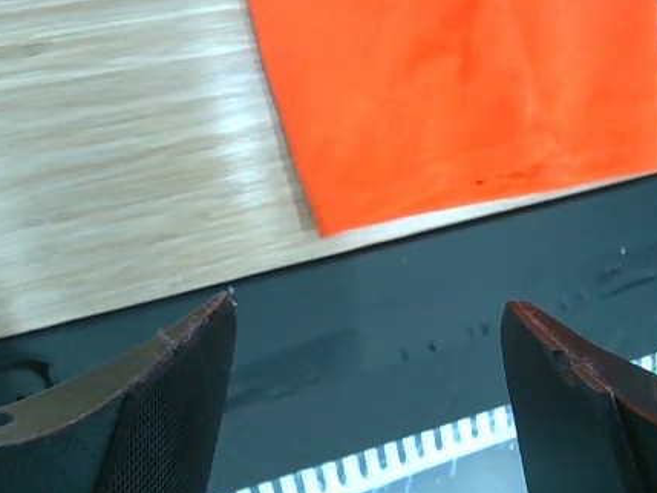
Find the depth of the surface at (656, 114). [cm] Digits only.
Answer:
30.6
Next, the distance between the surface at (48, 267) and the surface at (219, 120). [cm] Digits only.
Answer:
9.7
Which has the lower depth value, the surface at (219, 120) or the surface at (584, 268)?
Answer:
surface at (219, 120)
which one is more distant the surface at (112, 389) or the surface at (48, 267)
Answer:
surface at (48, 267)
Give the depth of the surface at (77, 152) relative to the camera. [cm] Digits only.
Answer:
26.4
